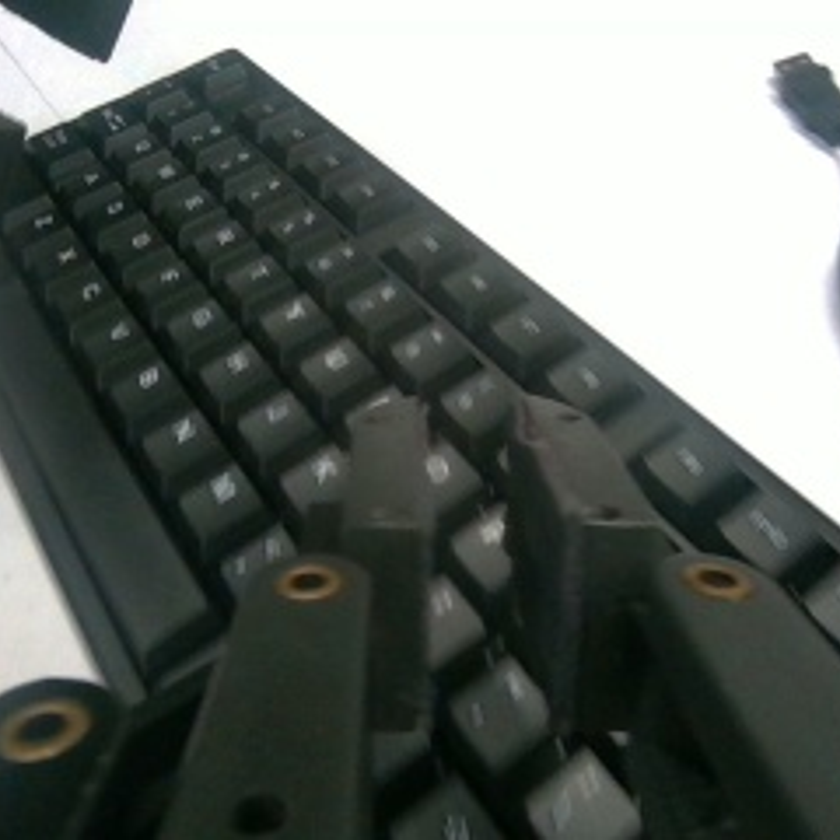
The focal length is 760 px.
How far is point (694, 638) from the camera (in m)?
0.06
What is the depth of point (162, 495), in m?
0.16
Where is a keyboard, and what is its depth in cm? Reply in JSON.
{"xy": [225, 288], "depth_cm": 19.4}
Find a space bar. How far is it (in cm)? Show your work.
Location: (155, 600)
Endpoints: (54, 494), (121, 457)
Size in the image = sqrt((121 - 54)^2 + (494 - 457)^2) = 77 px
Physical size ≈ 1.6 cm
Depth = focal length * physical size / size in the image = 760 * 1.6 / 77 = 15.8 cm
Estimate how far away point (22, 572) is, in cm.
17.1
